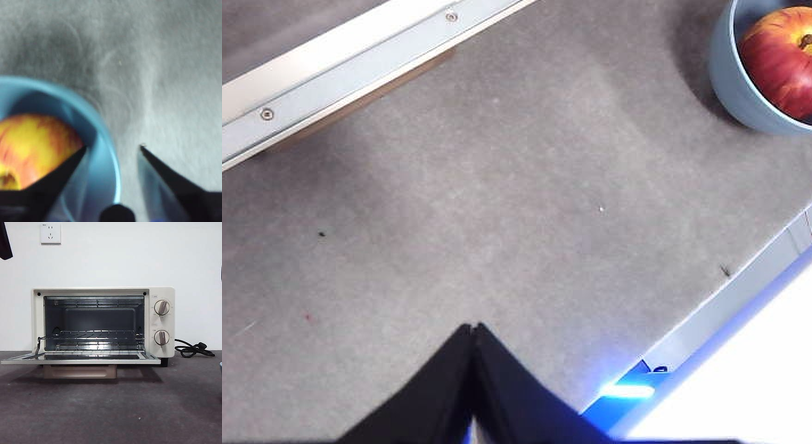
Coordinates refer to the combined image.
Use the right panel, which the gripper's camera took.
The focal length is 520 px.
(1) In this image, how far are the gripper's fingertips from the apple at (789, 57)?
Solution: 343 millimetres.
